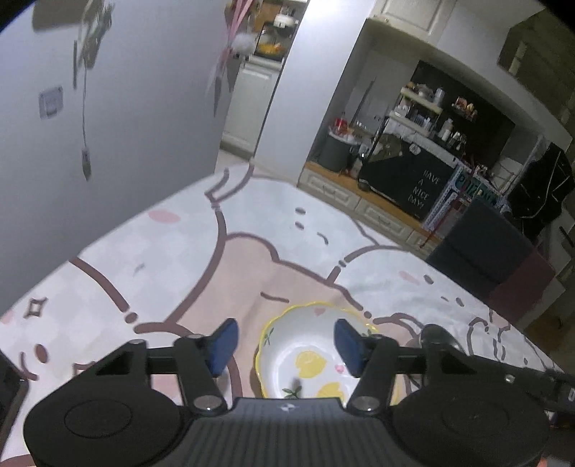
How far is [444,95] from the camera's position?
4.535 ft

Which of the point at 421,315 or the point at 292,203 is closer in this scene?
the point at 421,315

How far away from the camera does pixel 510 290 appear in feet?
5.05

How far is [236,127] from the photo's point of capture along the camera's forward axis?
2055 millimetres

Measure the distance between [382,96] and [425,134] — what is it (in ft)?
1.89

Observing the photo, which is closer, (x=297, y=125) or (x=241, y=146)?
(x=297, y=125)

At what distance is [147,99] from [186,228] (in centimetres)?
44.7

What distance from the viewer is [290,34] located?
1.51 m

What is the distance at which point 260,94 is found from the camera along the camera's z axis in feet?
5.89

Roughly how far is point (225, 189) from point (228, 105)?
607mm

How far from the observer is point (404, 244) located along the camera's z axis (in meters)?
2.00

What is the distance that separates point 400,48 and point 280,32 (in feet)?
3.19

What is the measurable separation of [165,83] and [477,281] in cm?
140.3

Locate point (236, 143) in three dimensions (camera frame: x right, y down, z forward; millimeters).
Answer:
(-432, -1025, 2136)

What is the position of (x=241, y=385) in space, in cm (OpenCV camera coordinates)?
(-4.2, 11.7, 23.4)

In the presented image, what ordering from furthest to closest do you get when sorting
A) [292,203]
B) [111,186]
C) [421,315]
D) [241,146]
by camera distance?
[241,146] → [111,186] → [292,203] → [421,315]

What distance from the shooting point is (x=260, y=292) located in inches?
12.66

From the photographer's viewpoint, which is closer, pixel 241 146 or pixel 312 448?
pixel 312 448

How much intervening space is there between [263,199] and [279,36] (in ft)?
6.63

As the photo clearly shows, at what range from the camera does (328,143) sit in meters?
1.86

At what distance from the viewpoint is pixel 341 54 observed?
1371mm

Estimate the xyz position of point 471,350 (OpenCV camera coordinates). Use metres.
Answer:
(0.322, 0.153, 0.368)

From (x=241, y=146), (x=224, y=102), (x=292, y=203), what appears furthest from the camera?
(x=241, y=146)
